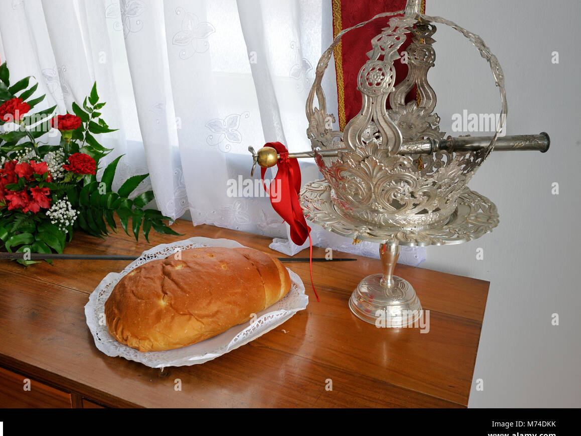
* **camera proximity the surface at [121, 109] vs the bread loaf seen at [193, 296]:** The bread loaf seen at [193, 296]
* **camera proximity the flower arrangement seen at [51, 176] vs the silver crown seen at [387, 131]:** The silver crown
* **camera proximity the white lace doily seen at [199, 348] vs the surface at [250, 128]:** The white lace doily seen at [199, 348]
